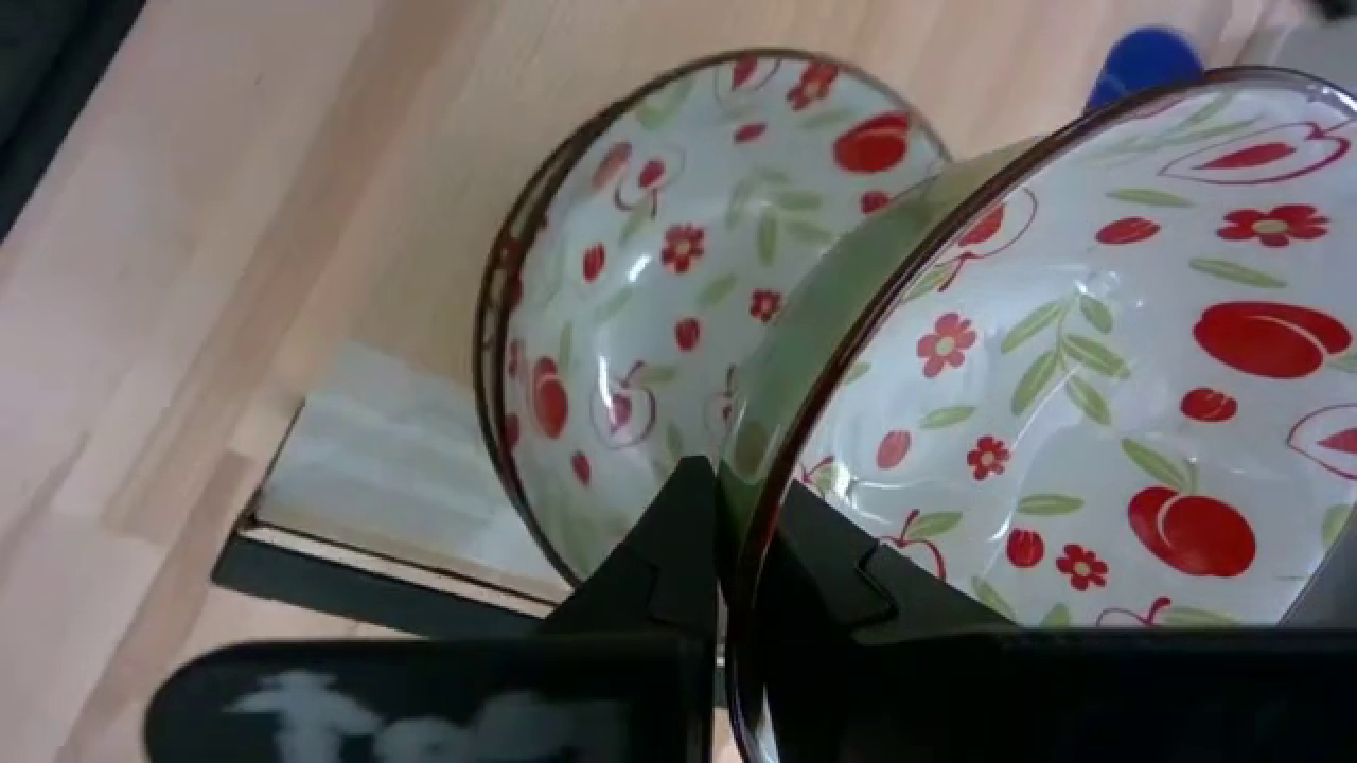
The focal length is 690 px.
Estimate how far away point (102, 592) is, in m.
0.281
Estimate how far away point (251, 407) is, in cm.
29.3
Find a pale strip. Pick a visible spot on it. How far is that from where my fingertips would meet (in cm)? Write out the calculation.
Where the fingertips would meet: at (744, 498), depth ~ 10.9 cm
Pale strip: at (403, 477), depth ~ 17.8 cm
Forward = object depth - fingertip depth = 17.8 - 10.9 = 6.9 cm
Right of the fingertips ~ -8.1 cm
Down from the fingertips ~ 0.6 cm
Distance = sqrt(forward**2 + right**2 + down**2) = sqrt(6.9**2 + (-8.1)**2 + 0.6**2) = 10.7 cm
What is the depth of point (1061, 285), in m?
0.133
